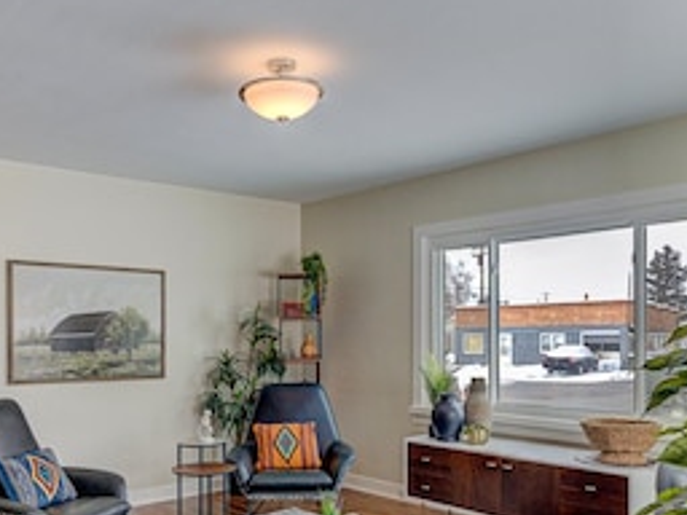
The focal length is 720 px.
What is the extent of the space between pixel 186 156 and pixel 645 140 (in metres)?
2.97

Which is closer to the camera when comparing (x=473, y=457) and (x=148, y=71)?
(x=148, y=71)

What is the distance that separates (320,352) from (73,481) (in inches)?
112

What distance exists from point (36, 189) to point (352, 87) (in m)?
2.79

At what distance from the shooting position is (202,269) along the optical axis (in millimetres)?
6188

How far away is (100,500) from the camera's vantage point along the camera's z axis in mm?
3926

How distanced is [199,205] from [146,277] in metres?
0.83

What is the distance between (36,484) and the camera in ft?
12.6

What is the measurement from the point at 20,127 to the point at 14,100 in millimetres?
525

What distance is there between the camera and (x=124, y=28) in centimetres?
302

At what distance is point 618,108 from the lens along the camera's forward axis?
4.25m

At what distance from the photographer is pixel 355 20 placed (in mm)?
3010

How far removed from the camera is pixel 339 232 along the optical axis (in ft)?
21.6

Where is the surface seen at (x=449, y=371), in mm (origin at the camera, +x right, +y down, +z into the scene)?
(798, 899, 5568)

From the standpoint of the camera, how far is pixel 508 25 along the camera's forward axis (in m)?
3.11

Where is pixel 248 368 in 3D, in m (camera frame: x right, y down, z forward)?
(-0.87, 1.02, 6.37)

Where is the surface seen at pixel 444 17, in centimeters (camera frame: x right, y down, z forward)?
(39, -94, 302)

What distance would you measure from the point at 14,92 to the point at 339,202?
10.9ft

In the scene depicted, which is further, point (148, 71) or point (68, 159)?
point (68, 159)

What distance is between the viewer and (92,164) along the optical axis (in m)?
5.31

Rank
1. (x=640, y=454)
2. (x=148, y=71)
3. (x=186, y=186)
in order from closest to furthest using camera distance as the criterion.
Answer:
(x=148, y=71) → (x=640, y=454) → (x=186, y=186)

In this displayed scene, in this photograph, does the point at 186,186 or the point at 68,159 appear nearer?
the point at 68,159

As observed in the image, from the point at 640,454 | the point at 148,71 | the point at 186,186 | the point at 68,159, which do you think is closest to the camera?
the point at 148,71
